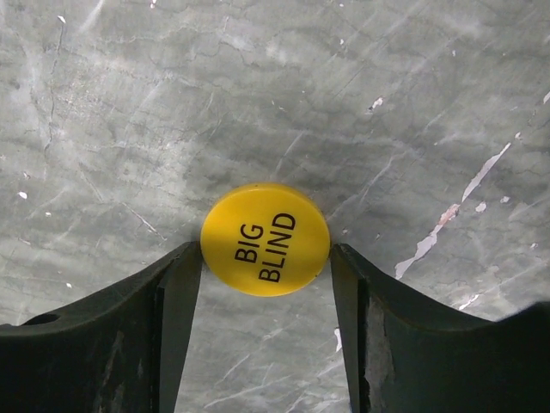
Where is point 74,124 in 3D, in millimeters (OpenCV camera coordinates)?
(-69, -28, 129)

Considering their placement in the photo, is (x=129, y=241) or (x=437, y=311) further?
(x=129, y=241)

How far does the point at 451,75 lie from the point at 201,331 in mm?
147

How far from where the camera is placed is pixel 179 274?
4.67 inches

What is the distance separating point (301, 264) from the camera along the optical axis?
5.71 inches

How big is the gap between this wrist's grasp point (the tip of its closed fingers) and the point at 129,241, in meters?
0.056

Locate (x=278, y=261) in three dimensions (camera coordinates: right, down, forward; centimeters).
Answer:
(0.1, 2.1, 14.5)

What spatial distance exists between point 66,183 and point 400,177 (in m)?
0.124

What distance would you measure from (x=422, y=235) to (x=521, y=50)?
71 millimetres

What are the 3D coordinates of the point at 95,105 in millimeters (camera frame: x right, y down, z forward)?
(-60, -34, 126)

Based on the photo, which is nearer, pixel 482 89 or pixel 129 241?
pixel 482 89

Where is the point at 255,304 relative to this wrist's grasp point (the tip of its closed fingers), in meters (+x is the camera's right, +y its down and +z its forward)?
(-0.005, 0.025, 0.016)

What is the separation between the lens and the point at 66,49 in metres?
0.118

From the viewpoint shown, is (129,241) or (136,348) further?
(129,241)

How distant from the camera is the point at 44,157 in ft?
0.444

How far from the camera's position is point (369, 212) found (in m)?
0.142

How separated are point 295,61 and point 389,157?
47 mm

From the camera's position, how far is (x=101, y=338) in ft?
0.224

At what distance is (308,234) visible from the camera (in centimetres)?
14.0

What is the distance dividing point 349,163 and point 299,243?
35 mm

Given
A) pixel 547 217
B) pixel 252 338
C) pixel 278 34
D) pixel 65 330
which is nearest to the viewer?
pixel 65 330

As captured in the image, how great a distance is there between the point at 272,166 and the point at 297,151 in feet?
0.035

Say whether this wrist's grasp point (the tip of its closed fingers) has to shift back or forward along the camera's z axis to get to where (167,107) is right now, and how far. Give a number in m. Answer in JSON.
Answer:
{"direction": "back", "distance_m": 0.024}

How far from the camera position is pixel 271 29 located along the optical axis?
113 millimetres

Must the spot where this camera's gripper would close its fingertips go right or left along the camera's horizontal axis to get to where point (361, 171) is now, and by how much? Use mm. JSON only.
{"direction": "right", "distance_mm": 35}

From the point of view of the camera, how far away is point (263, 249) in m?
0.143

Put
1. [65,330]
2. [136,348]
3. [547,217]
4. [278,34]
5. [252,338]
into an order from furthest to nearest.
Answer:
1. [252,338]
2. [547,217]
3. [278,34]
4. [136,348]
5. [65,330]
